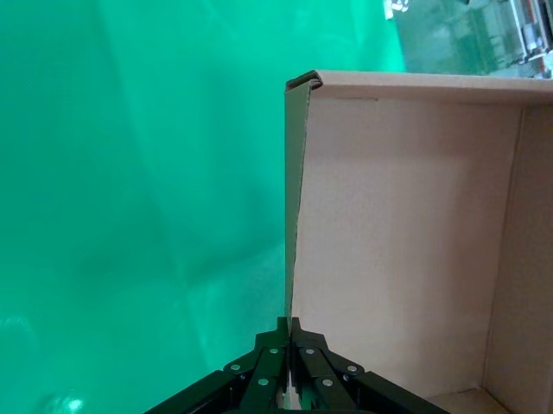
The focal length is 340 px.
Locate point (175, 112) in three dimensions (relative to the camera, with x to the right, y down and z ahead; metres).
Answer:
(-0.075, -0.071, 0.248)

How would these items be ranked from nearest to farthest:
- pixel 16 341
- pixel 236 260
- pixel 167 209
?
pixel 16 341 < pixel 167 209 < pixel 236 260

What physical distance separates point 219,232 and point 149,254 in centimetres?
5.7

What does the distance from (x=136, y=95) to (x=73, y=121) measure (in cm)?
4.7

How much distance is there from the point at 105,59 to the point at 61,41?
2.5 cm

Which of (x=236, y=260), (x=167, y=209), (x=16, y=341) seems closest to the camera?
(x=16, y=341)

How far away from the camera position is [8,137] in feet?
0.573

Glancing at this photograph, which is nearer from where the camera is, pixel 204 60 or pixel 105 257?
pixel 105 257

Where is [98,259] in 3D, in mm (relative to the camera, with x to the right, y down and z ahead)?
(-106, 30, 198)

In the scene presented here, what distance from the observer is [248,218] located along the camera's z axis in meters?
0.285

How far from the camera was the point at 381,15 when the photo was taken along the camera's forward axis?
0.501 m

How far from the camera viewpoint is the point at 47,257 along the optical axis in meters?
0.181

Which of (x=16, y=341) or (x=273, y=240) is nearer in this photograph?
(x=16, y=341)

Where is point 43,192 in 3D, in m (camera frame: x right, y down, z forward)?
(-0.128, -0.009, 0.183)

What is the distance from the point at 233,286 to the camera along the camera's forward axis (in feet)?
0.868

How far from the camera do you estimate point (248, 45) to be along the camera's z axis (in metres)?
0.311

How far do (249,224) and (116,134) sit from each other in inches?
4.80

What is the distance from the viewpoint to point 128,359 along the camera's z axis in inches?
7.97

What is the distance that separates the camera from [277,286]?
297 millimetres

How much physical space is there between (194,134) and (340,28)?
0.277m

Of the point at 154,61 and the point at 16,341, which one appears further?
the point at 154,61

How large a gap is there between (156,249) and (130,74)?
0.120m

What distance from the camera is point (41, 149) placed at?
0.607 feet
